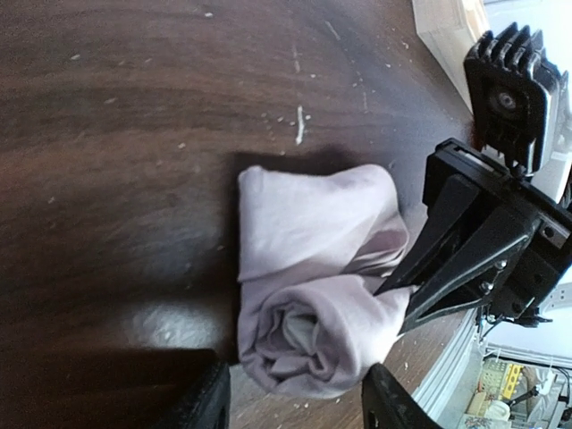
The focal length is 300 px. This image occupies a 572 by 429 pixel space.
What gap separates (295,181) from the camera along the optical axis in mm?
105

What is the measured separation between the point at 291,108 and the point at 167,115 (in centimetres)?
5.3

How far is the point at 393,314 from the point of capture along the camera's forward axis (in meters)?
0.10

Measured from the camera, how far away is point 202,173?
89 millimetres

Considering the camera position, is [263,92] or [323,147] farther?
[323,147]

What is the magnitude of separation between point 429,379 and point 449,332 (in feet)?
0.23

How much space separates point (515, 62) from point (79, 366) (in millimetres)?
169

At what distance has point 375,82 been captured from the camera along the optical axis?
0.537 feet

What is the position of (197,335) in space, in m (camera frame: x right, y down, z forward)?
(-0.031, 0.036, 0.089)

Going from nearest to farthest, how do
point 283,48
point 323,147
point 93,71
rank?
point 93,71, point 283,48, point 323,147

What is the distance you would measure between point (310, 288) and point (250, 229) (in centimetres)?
2.7

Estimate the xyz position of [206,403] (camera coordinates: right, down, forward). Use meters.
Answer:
(-0.024, 0.049, 0.069)

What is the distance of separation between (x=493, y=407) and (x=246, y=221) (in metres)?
0.92

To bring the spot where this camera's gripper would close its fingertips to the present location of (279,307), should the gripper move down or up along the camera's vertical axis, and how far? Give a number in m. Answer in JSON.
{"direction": "up", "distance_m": 0.024}

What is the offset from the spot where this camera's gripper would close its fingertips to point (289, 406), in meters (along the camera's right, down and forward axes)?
(-0.003, 0.033, 0.029)

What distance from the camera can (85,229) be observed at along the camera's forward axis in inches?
2.53

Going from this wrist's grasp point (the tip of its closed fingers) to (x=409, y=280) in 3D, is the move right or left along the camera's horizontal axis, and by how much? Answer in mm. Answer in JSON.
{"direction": "right", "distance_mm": 49}

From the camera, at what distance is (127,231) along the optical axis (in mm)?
73

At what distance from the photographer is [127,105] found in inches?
2.74

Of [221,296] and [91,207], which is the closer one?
[91,207]

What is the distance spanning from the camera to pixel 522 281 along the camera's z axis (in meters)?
0.14

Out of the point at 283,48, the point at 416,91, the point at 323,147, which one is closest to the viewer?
the point at 283,48

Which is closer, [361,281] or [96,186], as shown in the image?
[96,186]

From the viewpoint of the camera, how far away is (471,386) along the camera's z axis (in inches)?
23.80

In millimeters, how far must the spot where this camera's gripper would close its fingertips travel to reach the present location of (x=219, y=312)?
34

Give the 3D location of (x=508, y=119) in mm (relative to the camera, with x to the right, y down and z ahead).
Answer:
(90, -44, 99)
